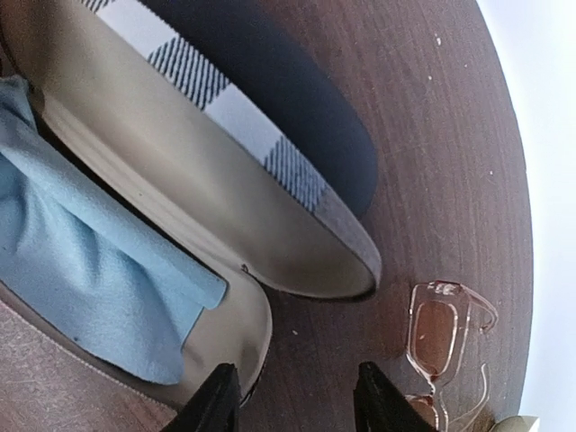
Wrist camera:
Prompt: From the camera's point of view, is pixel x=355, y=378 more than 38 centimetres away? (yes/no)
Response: no

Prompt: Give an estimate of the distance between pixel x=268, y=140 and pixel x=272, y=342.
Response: 11.0 centimetres

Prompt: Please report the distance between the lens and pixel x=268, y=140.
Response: 6.3 centimetres

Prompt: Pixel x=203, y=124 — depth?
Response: 6.0 centimetres

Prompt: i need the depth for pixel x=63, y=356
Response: 9.2 centimetres

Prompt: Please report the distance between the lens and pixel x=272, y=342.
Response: 14.0 centimetres

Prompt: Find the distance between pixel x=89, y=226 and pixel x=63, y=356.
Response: 6.0 centimetres

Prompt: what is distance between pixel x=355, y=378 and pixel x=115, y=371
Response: 14.1 centimetres

